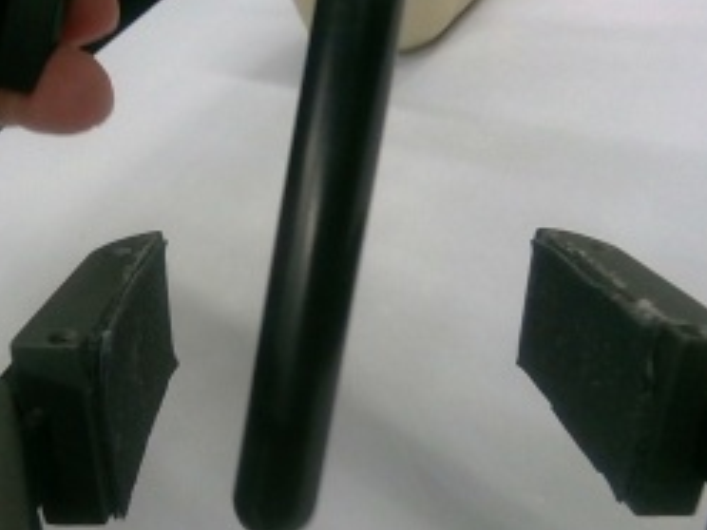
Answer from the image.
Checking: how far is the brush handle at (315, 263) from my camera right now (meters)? about 0.078 meters
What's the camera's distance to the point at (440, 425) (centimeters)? about 16.6 centimeters
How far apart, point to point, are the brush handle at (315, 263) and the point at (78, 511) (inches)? about 1.7 inches
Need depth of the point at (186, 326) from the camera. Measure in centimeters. about 22.4 centimeters
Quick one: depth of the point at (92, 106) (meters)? about 0.120 meters
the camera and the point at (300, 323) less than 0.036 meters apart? nope
